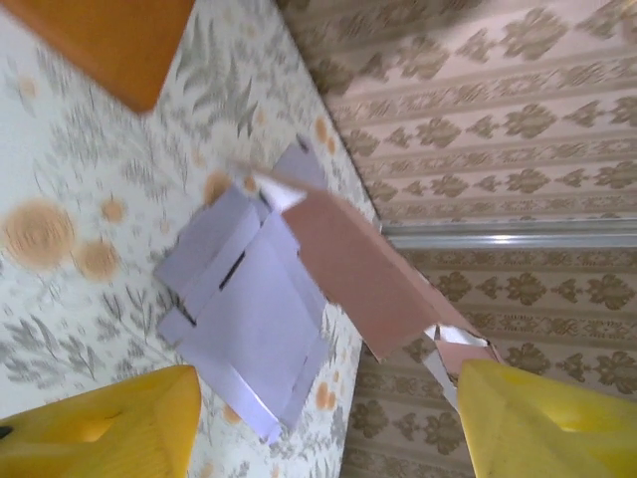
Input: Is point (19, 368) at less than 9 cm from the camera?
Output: no
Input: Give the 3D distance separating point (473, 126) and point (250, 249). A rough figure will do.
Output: A straight line from point (473, 126) to point (250, 249) would be 41 cm long.
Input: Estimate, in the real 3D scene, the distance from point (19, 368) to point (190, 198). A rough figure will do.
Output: From point (19, 368) to point (190, 198) it is 18 cm.
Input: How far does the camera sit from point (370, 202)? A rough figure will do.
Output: The photo places point (370, 202) at a depth of 82 cm.
